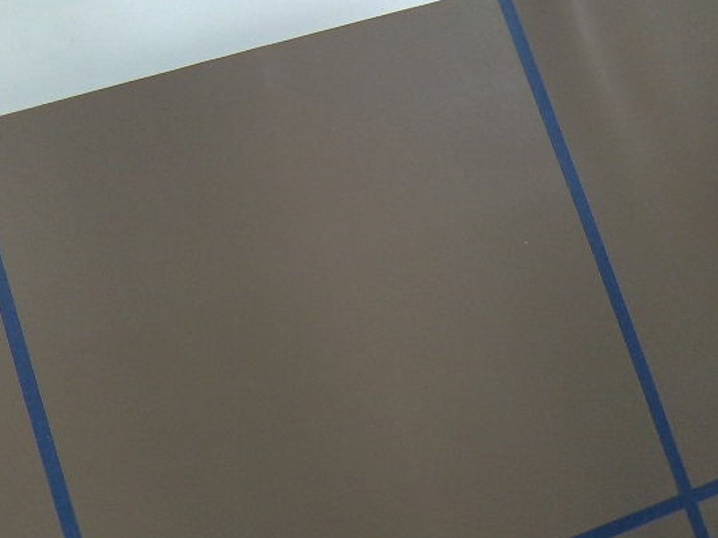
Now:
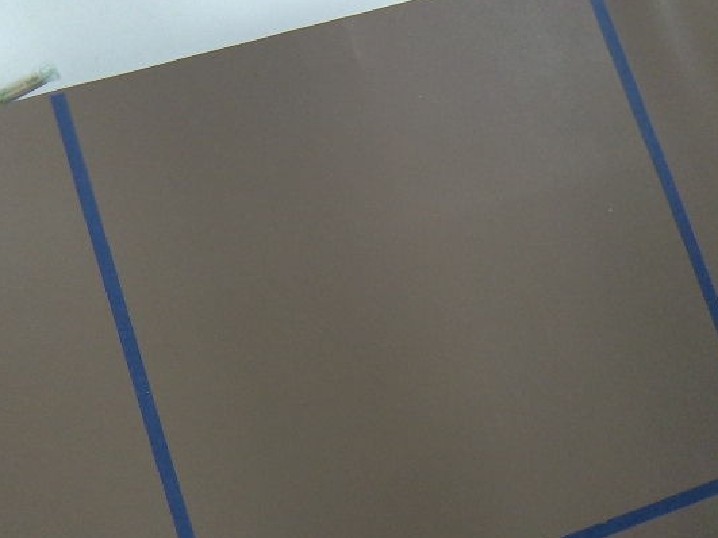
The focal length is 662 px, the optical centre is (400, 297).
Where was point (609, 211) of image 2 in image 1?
[524, 243]
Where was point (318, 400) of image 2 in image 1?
[225, 440]
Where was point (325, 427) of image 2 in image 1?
[232, 467]
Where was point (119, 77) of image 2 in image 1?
[23, 112]
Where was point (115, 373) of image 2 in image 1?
[17, 416]
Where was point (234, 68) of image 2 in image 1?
[142, 101]
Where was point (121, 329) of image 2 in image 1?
[23, 370]
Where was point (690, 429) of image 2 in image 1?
[605, 463]
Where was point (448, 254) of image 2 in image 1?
[359, 289]
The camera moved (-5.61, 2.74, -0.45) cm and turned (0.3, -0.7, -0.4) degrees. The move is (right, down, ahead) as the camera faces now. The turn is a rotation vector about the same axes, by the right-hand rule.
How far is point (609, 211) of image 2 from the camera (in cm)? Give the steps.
In image 1: (524, 243)
Lens distortion: small
Corrected for the turn = (524, 243) rotated by (-0.3, 0.7, 0.4) degrees = (533, 247)
Disparity in x = 533 − 609 = -76 px
Pixels from centre = 533 − 400 = 133 px
Depth = (focal length × move right − pixels from centre × move ahead) ÷ disparity = (662 × (-5.61) − 133 × (-0.45)) ÷ (-76) = (-3713.82 − (-59.85)) ÷ (-76) = -3653.97 ÷ (-76) = 48.1 cm
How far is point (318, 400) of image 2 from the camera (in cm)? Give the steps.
In image 1: (225, 440)
Lens distortion: small
Corrected for the turn = (225, 440) rotated by (-0.3, 0.7, 0.4) degrees = (232, 442)
Disparity in x = 232 − 318 = -86 px
Pixels from centre = 232 − 400 = -168 px
Depth = (focal length × move right − pixels from centre × move ahead) ÷ disparity = (662 × (-5.61) − (-168) × (-0.45)) ÷ (-86) = (-3713.82 − 75.6) ÷ (-86) = -3789.42 ÷ (-86) = 44.1 cm
